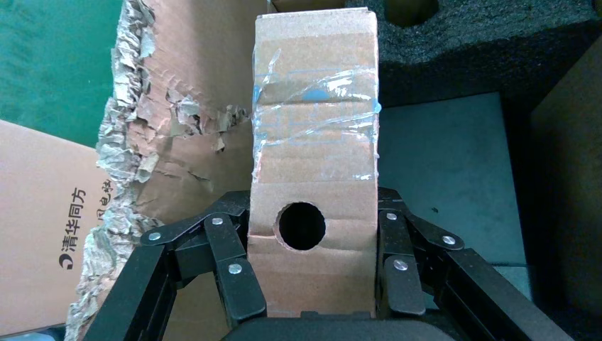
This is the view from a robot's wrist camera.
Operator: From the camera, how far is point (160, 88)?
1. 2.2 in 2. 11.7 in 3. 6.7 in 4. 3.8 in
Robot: 3
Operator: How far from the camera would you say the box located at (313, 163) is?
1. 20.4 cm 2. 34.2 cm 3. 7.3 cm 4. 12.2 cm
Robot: 4
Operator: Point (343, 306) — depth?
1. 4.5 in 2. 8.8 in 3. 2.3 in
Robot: 1
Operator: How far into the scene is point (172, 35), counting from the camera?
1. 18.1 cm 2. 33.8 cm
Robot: 1
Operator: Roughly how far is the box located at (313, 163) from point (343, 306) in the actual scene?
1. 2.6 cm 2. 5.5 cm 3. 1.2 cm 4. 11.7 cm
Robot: 2
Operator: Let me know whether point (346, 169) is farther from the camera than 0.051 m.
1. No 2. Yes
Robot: 2
